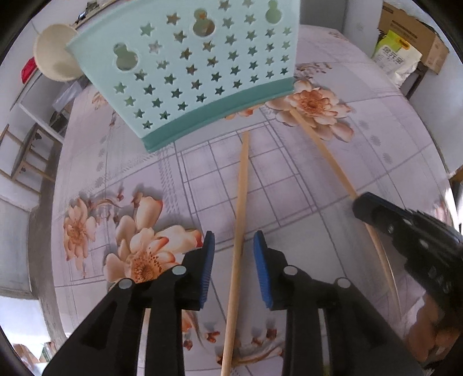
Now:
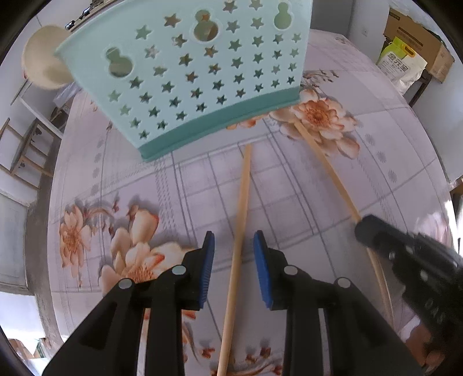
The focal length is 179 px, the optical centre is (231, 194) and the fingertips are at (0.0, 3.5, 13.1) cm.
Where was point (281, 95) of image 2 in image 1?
[276, 86]
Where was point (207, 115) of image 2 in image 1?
[206, 106]
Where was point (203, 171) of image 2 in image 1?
[204, 157]
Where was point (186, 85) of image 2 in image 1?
[186, 77]
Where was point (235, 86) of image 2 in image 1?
[232, 77]
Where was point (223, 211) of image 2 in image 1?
[225, 193]
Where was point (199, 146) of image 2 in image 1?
[200, 134]
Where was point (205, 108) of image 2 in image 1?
[204, 99]
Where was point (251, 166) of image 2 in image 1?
[249, 151]
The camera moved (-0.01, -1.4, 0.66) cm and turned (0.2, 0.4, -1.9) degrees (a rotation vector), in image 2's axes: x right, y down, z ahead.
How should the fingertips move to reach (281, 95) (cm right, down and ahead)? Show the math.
In image 1: (276, 86)
Lens distortion: too large to triangulate
Depth by eye ≈ 15.6 cm
Right of the camera ≈ 5.0 cm
Down from the camera ≈ -10.1 cm
From the fingertips = (right, down, depth) − fingertips = (5.0, -10.1, 15.6) − (0.0, 3.5, 13.1) = (5.0, -13.6, 2.5) cm
If I closed now, would that point be between the fingertips? no
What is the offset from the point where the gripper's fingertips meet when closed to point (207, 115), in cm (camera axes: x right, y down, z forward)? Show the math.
In image 1: (206, 106)
Lens distortion: small
With the camera's turn undone = (206, 106) rotated by (-0.2, -0.4, 1.9) degrees = (208, 106)
Parallax in y = 106 − 115 = -9 px, too small to triangulate
Depth by eye ≈ 14.8 cm
Right of the camera ≈ -2.2 cm
Down from the camera ≈ -7.1 cm
From the fingertips = (right, down, depth) − fingertips = (-2.2, -7.1, 14.8) − (0.0, 3.5, 13.1) = (-2.2, -10.6, 1.7) cm
If I closed now, would that point be between the fingertips? no
